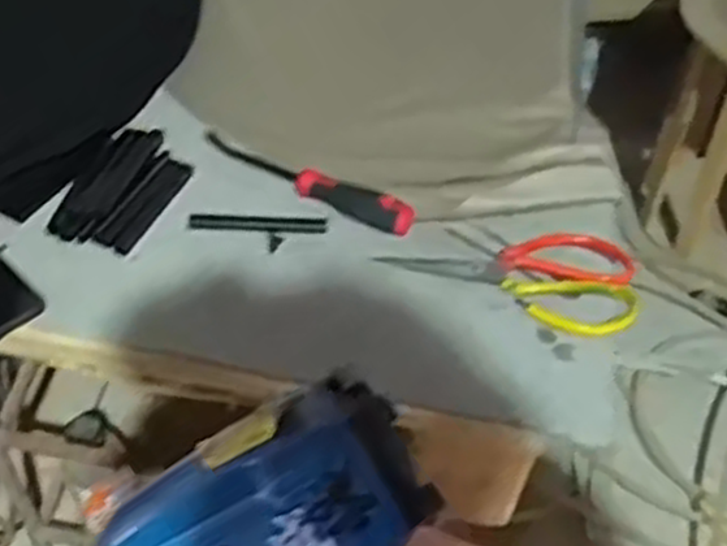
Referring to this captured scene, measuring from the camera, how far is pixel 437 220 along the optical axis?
2.741 ft

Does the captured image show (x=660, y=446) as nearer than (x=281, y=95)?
No

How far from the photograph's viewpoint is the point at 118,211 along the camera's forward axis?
2.614 feet

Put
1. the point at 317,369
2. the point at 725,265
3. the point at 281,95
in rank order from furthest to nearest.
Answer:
the point at 725,265
the point at 281,95
the point at 317,369

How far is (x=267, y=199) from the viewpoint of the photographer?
2.713ft

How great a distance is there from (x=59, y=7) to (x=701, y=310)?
919 millimetres

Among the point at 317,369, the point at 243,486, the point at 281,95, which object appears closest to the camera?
the point at 243,486

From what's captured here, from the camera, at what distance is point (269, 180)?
843 mm

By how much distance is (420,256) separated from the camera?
790mm

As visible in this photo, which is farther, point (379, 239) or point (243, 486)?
point (379, 239)

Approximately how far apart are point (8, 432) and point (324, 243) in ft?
1.278

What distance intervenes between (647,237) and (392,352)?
835 millimetres

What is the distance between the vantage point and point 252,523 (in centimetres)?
26.3

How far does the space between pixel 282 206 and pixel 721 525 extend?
69.2 cm

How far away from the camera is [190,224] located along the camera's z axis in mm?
809

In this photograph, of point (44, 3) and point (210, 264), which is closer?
point (210, 264)

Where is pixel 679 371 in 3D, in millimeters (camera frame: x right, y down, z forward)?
(399, 125, 1300)

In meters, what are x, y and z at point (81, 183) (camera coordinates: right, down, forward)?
(-0.232, -0.073, 0.801)

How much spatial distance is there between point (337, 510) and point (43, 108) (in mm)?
998

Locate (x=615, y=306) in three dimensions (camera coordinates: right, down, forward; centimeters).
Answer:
(19.0, 2.5, 77.0)

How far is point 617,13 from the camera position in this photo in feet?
5.026

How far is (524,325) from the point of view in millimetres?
753

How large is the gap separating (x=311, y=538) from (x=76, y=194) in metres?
0.586
